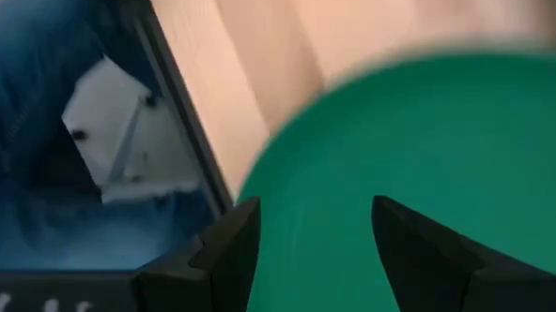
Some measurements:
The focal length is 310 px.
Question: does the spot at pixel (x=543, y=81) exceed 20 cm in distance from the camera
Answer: no

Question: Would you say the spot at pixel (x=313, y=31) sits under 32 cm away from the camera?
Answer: yes

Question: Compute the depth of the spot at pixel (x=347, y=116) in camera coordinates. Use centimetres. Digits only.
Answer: 17.2

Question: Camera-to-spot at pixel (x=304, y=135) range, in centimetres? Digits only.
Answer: 17.7

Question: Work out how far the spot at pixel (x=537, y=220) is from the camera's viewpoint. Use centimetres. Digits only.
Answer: 16.3

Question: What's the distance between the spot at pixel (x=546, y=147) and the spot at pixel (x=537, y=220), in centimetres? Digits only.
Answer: 4.2

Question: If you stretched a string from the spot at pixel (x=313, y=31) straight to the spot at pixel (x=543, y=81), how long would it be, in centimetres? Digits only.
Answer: 12.4

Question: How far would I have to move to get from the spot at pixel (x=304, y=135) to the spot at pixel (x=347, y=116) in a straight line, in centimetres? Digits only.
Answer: 2.6

